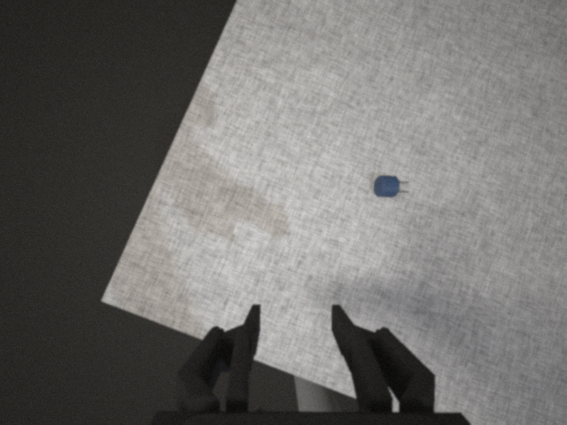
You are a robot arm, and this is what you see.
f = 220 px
<question>Camera distance of the plug near <387, 186>? Answer in meters.</question>
<answer>0.274 meters</answer>
<question>Could you estimate how far the surface at <366, 152> is from the camera? Answer in meters.</question>
<answer>0.305 meters</answer>
<question>Is the surface at <400, 325> farther from the camera than the surface at <73, 127>? Reply YES or NO.</question>
<answer>NO</answer>
<question>i need the depth for the surface at <432, 250>
Answer in meters.</question>
<answer>0.300 meters</answer>
<question>Let me know the depth of the surface at <147, 342>. Answer in meters.</question>
<answer>1.081 meters</answer>
